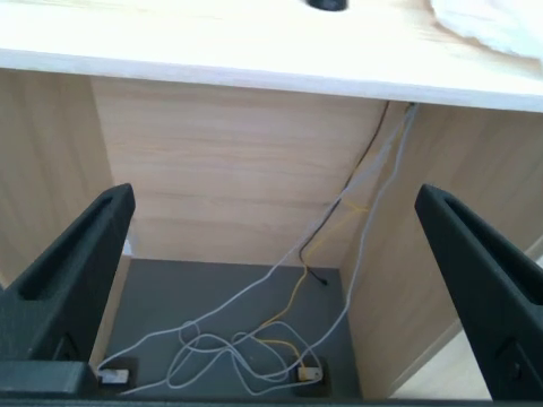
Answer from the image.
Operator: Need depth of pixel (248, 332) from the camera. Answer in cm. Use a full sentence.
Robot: The estimated depth of pixel (248, 332) from the camera is 113.9 centimetres.
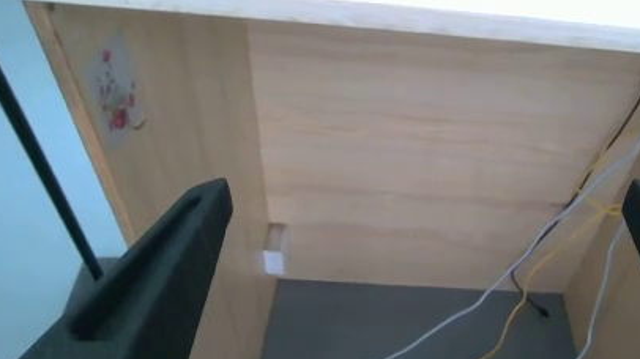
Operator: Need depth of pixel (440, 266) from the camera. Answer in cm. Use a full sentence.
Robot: The estimated depth of pixel (440, 266) from the camera is 122.5 centimetres.
